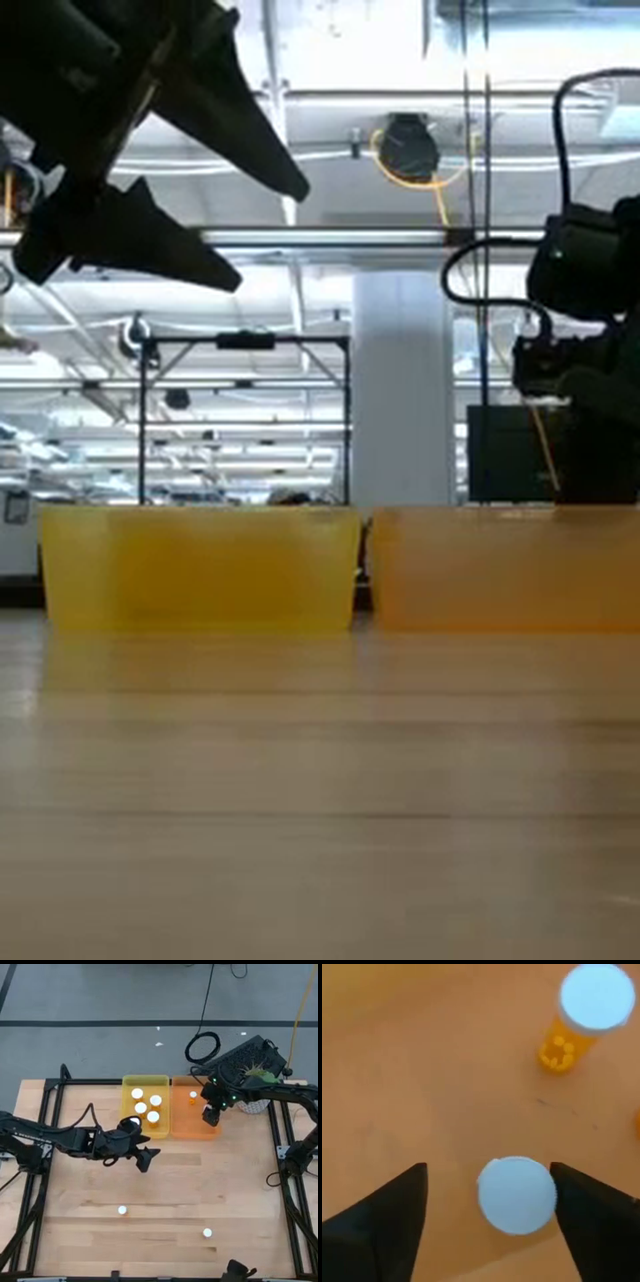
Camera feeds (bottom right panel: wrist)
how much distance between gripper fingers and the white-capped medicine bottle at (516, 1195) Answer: approx. 0.7 inches
